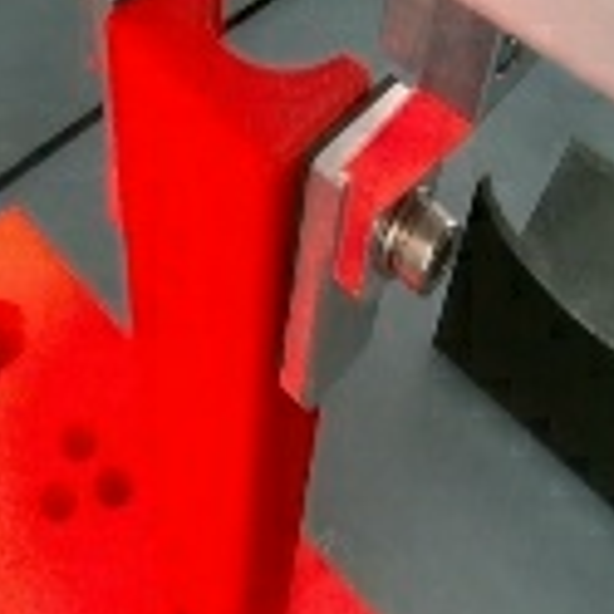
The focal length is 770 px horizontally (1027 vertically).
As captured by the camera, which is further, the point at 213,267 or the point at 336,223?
the point at 213,267

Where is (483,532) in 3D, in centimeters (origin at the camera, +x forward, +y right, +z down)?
(33.2, 7.3, 7.2)

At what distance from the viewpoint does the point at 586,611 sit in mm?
319

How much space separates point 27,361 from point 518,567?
0.684 ft

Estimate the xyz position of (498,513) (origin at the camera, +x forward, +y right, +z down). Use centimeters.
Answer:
(33.8, 8.0, 6.6)

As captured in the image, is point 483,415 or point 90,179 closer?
point 483,415

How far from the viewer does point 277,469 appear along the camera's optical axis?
16.8 cm

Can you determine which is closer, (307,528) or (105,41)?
(105,41)

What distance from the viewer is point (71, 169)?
1.380ft

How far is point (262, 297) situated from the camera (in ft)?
0.448

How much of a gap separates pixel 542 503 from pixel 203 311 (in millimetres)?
236

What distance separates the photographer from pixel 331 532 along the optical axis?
12.71 inches

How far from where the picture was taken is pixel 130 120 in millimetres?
141

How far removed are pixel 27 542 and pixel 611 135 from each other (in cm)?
37.7

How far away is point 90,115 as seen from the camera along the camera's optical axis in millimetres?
441

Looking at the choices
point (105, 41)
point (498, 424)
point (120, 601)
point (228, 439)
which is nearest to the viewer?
point (105, 41)

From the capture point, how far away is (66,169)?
1.379ft

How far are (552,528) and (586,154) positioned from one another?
0.489 feet

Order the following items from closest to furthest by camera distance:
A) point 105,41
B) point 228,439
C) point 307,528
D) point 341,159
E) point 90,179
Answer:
point 341,159 < point 105,41 < point 228,439 < point 307,528 < point 90,179

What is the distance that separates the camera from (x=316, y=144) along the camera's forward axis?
123 mm

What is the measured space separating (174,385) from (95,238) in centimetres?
24.4

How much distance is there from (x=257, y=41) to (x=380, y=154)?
39.2 cm

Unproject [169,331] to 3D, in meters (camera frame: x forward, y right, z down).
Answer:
(0.161, -0.029, 0.004)
